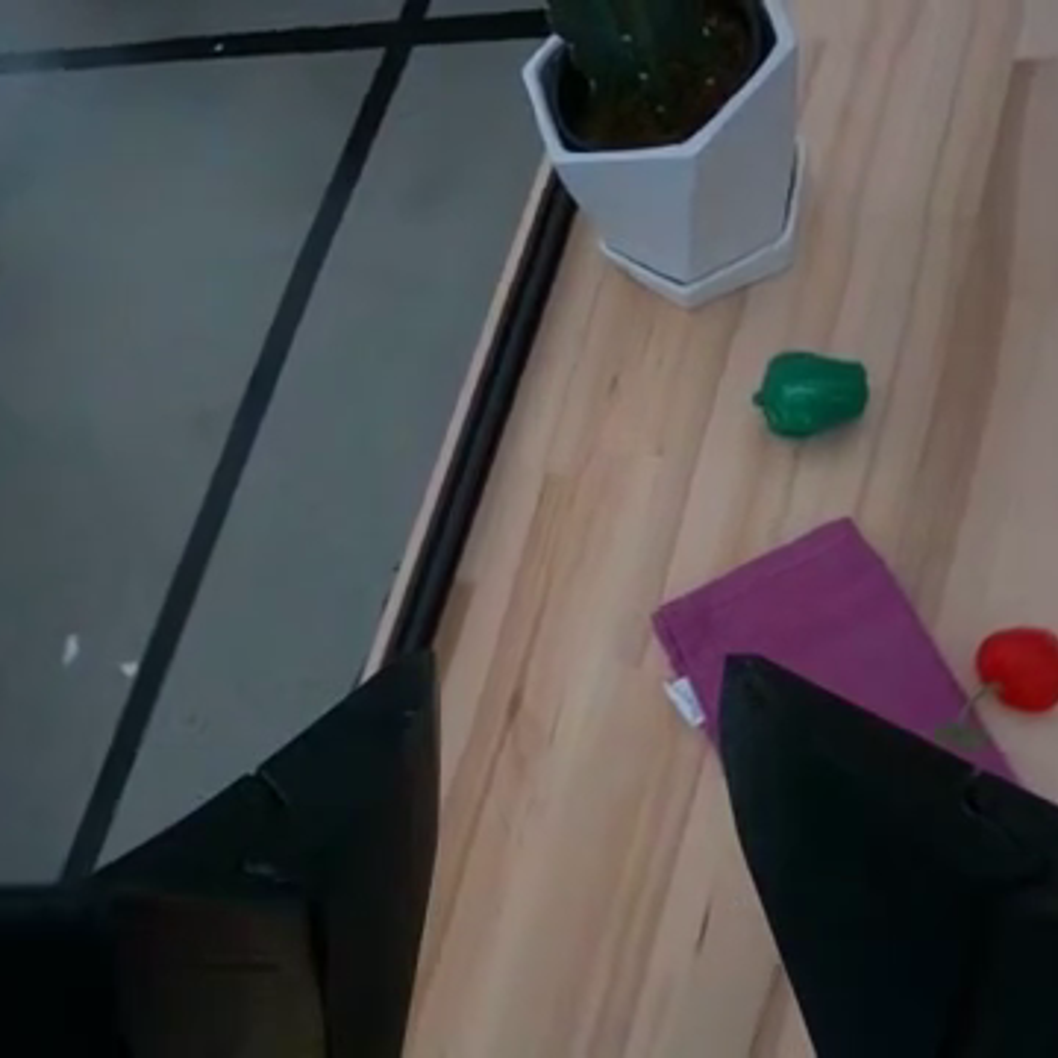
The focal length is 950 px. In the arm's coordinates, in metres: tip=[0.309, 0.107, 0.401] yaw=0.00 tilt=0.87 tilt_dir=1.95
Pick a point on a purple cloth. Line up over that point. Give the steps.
Purple cloth: pixel (812, 606)
Going straight down, the gripper lands at: (867, 911)
Error right in the picture ≈ -0.002 m
Error up in the picture ≈ 0.146 m
Picture right, in the arm's axes = (cos(yaw), sin(yaw)) = (cos(0.00), sin(0.00)) = (1.000, 0.000)
Picture up, in the arm's axes = (-sin(yaw), cos(yaw)) = (0.000, 1.000)
Move = error right × picture right + error up × picture up = -0.002 × (1.000, 0.000) + 0.146 × (0.000, 1.000) = (-0.002, 0.146) m
Target = tip + move = (0.309, 0.107) + (-0.002, 0.146) = (0.307, 0.253) m
Distance to move = √((-0.002)² + 0.146²) = 0.146 m
Lined up before the move (within 0.02 m)? 0.146 ≥ 0.02, so no
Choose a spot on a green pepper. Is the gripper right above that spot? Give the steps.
Green pepper: pixel (812, 398)
Going straight down, the gripper lands at: (867, 911)
Error right in the picture ≈ 0.016 m (measured in the arm's xy plane; from this camera angle, the point appears left of the landing spot)
Error up in the picture ≈ 0.247 m
Picture right, in the arm's axes = (cos(yaw), sin(yaw)) = (cos(0.00), sin(0.00)) = (1.000, 0.000)
Picture up, in the arm's axes = (-sin(yaw), cos(yaw)) = (0.000, 1.000)
Move = error right × picture right + error up × picture up = 0.016 × (1.000, 0.000) + 0.247 × (0.000, 1.000) = (0.016, 0.247) m
Target = tip + move = (0.309, 0.107) + (0.016, 0.247) = (0.325, 0.354) m
Distance to move = √(0.016² + 0.247²) = 0.248 m
Lined up (within 0.02 m)? 0.248 ≥ 0.02, so no
